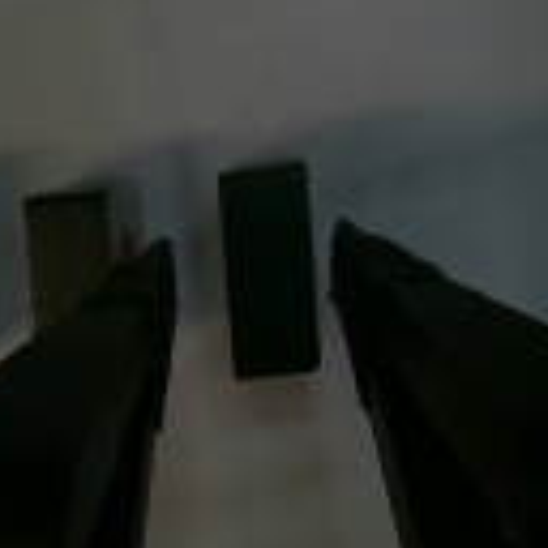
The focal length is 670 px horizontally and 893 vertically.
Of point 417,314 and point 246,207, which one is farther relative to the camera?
point 246,207

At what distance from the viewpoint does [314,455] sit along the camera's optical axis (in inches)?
7.63

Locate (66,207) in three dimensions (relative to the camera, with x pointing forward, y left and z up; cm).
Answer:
(15.4, 4.9, 1.2)

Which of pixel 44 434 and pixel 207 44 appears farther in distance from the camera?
pixel 207 44

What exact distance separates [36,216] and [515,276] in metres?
0.126

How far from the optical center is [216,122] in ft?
0.604

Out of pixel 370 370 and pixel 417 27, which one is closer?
pixel 370 370

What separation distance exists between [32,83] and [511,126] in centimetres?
13.3

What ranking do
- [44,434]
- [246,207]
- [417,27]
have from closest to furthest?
1. [44,434]
2. [246,207]
3. [417,27]

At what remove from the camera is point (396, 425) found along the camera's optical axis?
12.2 centimetres

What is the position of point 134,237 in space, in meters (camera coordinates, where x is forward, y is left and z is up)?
(0.177, 0.037, 0.007)

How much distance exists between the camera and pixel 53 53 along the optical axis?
182 mm

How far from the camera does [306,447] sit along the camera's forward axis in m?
0.194

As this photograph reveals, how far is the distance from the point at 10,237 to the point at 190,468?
0.072m

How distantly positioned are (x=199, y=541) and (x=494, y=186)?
11.2 cm

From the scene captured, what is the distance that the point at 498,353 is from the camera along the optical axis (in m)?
0.093

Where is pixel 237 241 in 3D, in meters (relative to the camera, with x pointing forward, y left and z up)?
(0.157, 0.009, 0.006)

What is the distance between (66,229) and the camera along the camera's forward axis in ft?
0.506

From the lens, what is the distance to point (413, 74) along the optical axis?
0.182 meters

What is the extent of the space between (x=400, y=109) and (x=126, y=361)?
11.0cm

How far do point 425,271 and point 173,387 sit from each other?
0.095 metres

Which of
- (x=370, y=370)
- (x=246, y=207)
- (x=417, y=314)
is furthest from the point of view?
(x=246, y=207)

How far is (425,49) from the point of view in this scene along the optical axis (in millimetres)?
181
